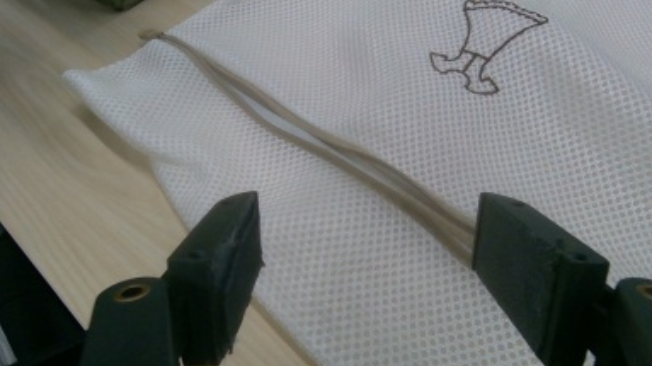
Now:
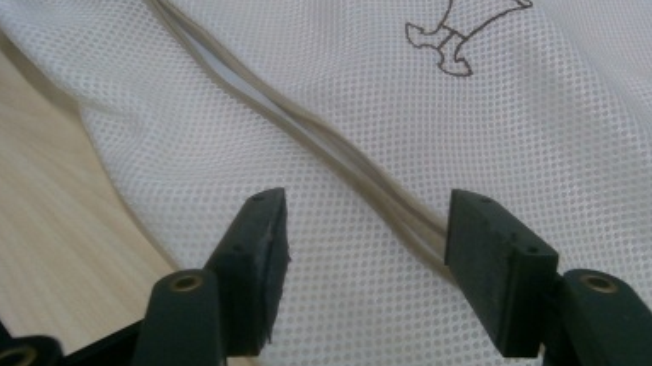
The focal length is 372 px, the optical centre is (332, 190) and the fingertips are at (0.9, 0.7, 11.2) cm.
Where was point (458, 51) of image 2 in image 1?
[483, 72]
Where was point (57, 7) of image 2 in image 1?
[127, 81]
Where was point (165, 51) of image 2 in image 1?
[218, 106]
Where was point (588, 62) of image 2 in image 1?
[612, 65]
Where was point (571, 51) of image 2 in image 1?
[593, 57]
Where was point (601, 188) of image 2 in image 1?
[646, 183]
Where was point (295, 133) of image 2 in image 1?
[341, 164]
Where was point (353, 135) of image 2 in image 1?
[394, 159]
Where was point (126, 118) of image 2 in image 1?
[192, 167]
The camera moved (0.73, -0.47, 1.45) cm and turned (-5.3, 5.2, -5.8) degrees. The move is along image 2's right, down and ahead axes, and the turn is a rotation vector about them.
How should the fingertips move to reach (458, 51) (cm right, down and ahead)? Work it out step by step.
Same point in image 1: (483, 72)
Lens distortion: small
Corrected for the turn = (483, 72) rotated by (5.3, -5.2, 5.8) degrees = (462, 52)
Shift in x = 462 - 458 = 4 px, too small to triangulate
Depth ≈ 20.3 cm
Right of the camera = (x - centre x) · depth / focal length = (458 - 332) · 20.3 / 372 = 6.9 cm
Down from the camera = (y - centre y) · depth / focal length = (51 - 190) · 20.3 / 372 = -7.6 cm
From the fingertips = (right, down, depth) - fingertips = (6.9, -7.6, 20.3) - (0.9, 0.7, 11.2) = (6.0, -8.3, 9.1) cm
Between the fingers? no
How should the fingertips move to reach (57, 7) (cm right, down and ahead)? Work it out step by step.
Same point in image 1: (127, 81)
Lens distortion: small
Corrected for the turn = (127, 81) rotated by (5.3, -5.2, 5.8) degrees = (87, 11)
Shift in x = 87 - 57 = 30 px
Pixels from centre = 87 - 332 = -245 px
Depth = (focal length · move right - pixels from centre · move ahead) / shift = (372 · 0.73 - (-245) · 1.45) / 30 = (271.56 - (-355.25)) / 30 = 626.81 / 30 = 20.9 cm
Right of the camera ≈ -15.7 cm
Down from the camera ≈ -10.4 cm
From the fingertips = (right, down, depth) - fingertips = (-15.7, -10.4, 20.9) - (0.9, 0.7, 11.2) = (-16.6, -11.1, 9.7) cm
Between the fingers? no
